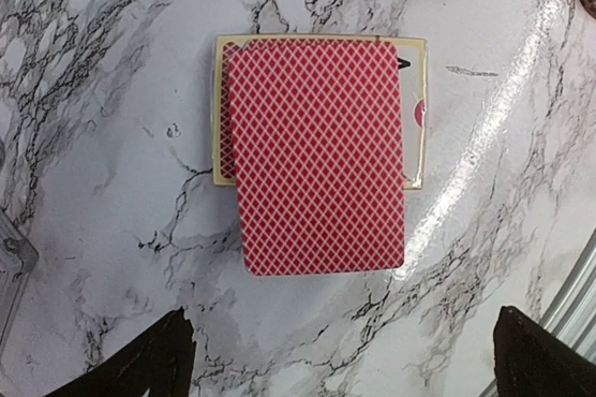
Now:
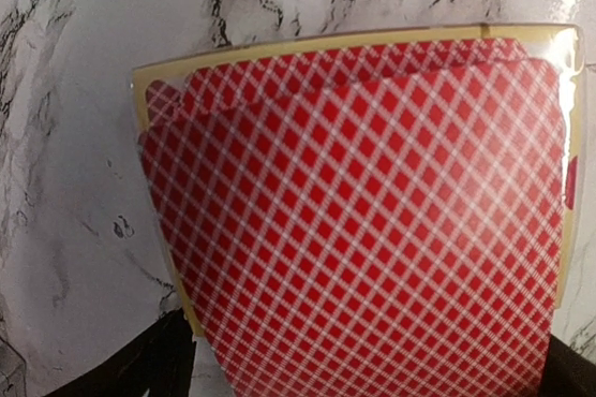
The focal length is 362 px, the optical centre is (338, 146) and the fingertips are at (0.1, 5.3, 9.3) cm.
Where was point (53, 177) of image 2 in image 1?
[129, 98]
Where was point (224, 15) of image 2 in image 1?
[260, 22]
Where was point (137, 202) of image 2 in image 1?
[189, 115]
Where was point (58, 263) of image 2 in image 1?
[112, 157]
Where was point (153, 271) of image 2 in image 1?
[186, 161]
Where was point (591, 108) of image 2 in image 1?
[448, 90]
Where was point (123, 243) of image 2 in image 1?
[170, 141]
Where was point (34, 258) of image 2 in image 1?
[91, 155]
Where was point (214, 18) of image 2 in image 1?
[254, 23]
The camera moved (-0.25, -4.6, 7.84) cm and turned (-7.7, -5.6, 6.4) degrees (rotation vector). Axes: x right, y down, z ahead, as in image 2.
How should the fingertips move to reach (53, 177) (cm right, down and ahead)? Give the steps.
Match in image 1: (129, 98)
Lens distortion: too large to triangulate
Depth by eye ≈ 9.1 cm
Right of the camera ≈ -9.2 cm
Down from the camera ≈ 1.0 cm
Offset = (right, down, depth) − fingertips = (-9.2, 1.0, 9.1) − (0.1, 5.3, 9.3) = (-9.3, -4.3, -0.2) cm
Between the fingers? no
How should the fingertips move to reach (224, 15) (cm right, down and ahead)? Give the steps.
Match in image 1: (260, 22)
Lens distortion: too large to triangulate
Depth by eye ≈ 8.0 cm
Right of the camera ≈ -2.7 cm
Down from the camera ≈ -3.1 cm
Offset = (right, down, depth) − fingertips = (-2.7, -3.1, 8.0) − (0.1, 5.3, 9.3) = (-2.8, -8.4, -1.3) cm
Between the fingers? no
